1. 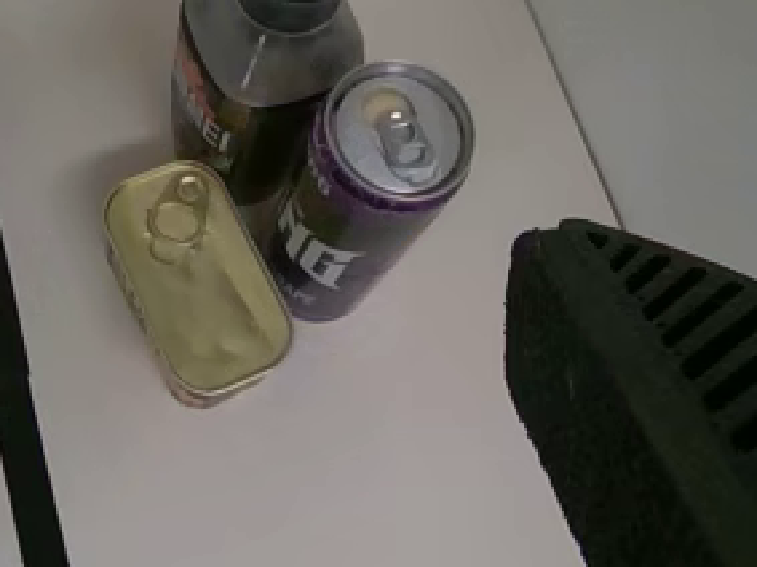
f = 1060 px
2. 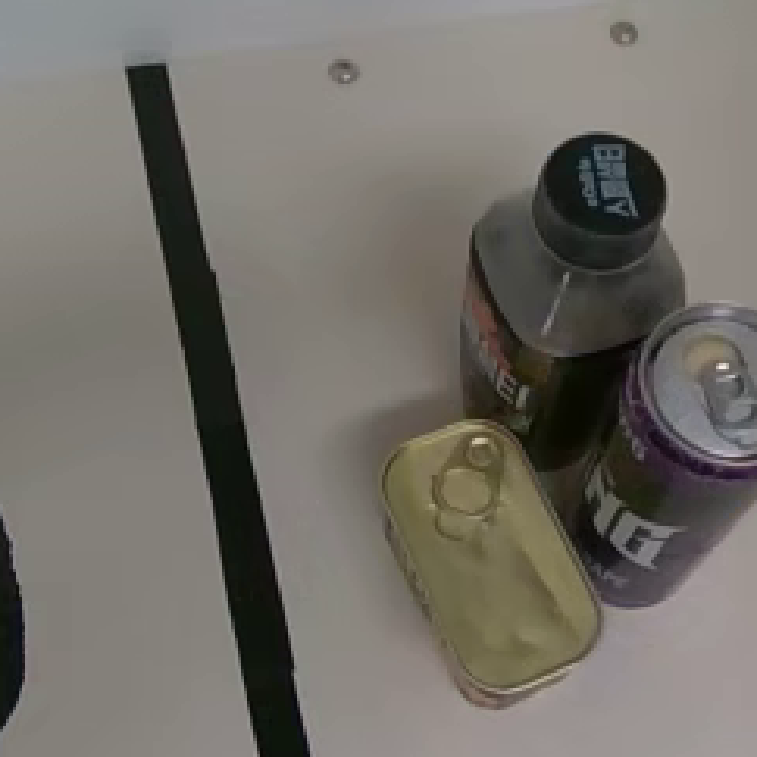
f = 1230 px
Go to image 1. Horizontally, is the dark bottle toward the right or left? left
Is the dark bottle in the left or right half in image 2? right
